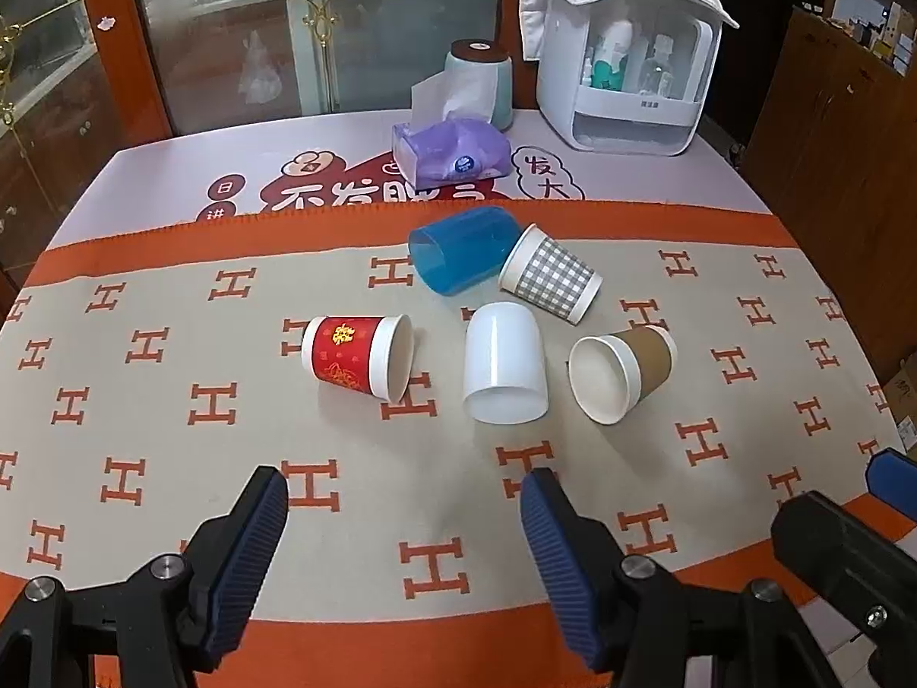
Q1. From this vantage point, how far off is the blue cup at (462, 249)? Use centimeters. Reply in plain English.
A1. Along the camera's viewing axis, the blue cup at (462, 249) is 44.5 centimeters out.

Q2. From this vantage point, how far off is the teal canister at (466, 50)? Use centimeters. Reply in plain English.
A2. Along the camera's viewing axis, the teal canister at (466, 50) is 59.6 centimeters out.

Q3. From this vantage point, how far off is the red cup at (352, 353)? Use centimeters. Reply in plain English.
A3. Along the camera's viewing axis, the red cup at (352, 353) is 36.5 centimeters out.

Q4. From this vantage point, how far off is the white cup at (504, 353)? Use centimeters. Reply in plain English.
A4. Along the camera's viewing axis, the white cup at (504, 353) is 36.4 centimeters out.

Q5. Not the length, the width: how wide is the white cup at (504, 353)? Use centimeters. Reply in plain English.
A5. The estimated width of the white cup at (504, 353) is 6.4 centimeters.

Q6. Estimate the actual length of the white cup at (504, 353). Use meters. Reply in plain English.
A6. In real life, the white cup at (504, 353) is about 0.103 meters long.

